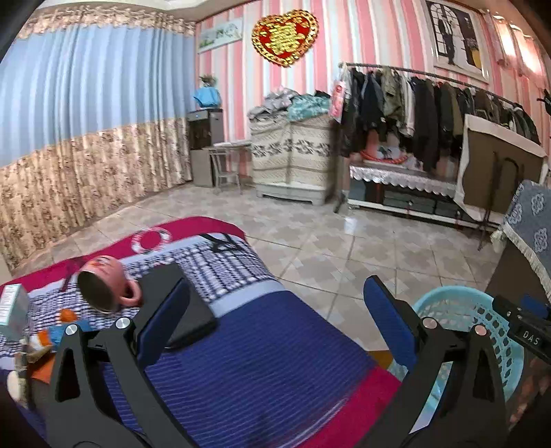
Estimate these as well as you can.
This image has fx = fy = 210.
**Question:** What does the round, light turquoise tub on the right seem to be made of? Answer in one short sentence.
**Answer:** It seems to be made of plastic.

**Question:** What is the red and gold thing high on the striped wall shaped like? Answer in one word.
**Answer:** Heart

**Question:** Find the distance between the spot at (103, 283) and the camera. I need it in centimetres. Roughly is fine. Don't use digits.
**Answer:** twenty centimetres

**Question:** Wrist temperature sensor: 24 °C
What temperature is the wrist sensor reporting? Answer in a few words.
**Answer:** 24 °C

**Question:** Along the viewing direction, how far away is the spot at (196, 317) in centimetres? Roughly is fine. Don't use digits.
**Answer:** twenty-two centimetres

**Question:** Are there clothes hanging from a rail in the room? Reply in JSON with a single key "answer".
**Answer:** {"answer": "yes"}

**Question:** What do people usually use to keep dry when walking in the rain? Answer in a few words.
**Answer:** An umbrella or raincoat

